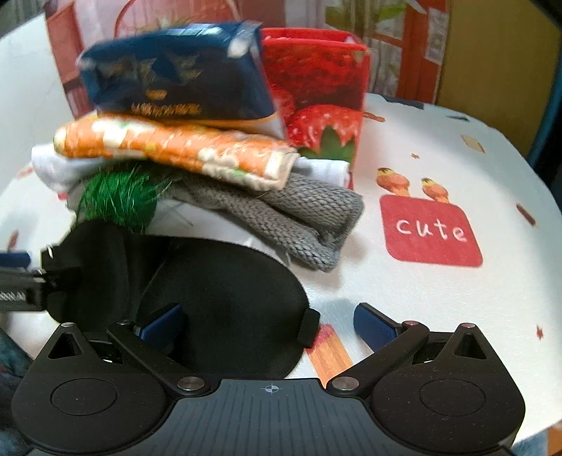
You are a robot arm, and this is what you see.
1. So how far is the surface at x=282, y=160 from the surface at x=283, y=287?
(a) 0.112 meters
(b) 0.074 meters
b
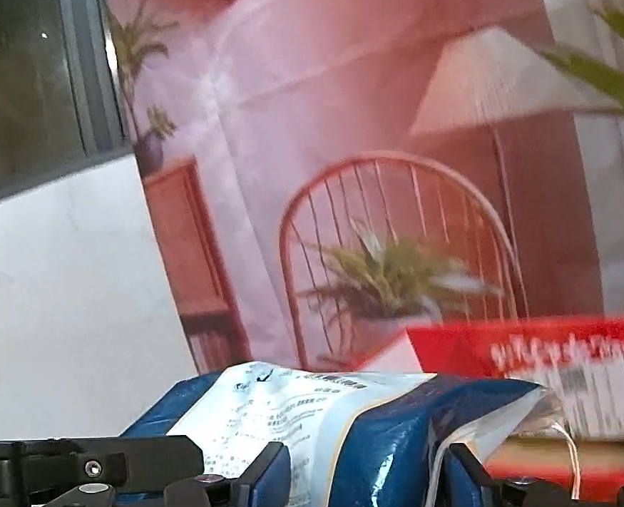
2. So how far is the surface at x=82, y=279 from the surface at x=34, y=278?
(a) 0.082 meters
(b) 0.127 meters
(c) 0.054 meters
b
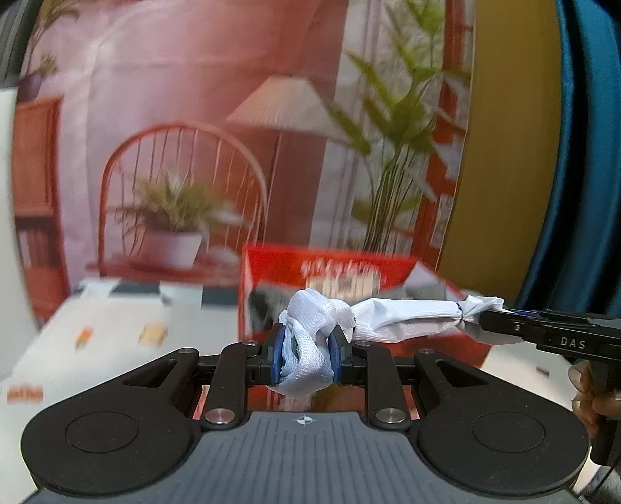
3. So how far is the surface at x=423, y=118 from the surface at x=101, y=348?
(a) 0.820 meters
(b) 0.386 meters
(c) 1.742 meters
a
